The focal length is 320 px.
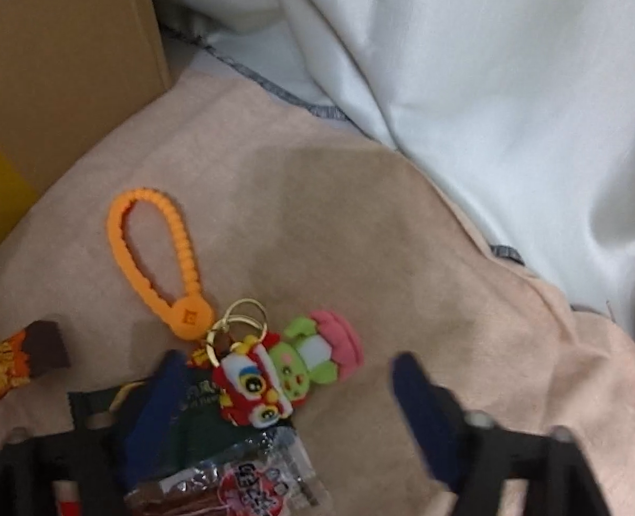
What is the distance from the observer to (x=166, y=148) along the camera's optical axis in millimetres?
179

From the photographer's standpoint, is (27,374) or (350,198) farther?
(350,198)

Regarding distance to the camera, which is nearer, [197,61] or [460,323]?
[460,323]

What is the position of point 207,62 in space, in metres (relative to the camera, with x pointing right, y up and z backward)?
(-0.090, 0.169, -0.229)

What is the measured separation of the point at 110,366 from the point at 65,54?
6.94 inches

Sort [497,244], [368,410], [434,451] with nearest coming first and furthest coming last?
[434,451] → [368,410] → [497,244]

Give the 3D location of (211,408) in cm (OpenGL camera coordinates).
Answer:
(-4.0, -5.9, -11.2)

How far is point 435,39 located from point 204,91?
0.540 ft

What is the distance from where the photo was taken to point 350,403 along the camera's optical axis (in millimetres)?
126

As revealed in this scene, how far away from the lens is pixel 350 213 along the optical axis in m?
0.166

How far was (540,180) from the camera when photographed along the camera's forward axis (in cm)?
16.3

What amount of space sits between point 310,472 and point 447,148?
0.186 meters

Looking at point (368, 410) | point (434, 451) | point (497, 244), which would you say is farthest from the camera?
point (497, 244)

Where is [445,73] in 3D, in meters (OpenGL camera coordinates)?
(0.068, 0.095, -0.139)

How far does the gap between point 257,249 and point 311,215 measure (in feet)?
0.107

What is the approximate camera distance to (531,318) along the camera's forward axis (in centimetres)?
14.8

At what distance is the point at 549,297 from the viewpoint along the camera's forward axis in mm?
150

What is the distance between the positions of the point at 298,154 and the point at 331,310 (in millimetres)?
94

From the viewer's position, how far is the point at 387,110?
175 millimetres

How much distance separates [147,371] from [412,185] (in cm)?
16.9

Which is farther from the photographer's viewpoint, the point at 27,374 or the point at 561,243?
the point at 561,243

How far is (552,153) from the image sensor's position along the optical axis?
147 millimetres

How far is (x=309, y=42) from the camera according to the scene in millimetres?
162
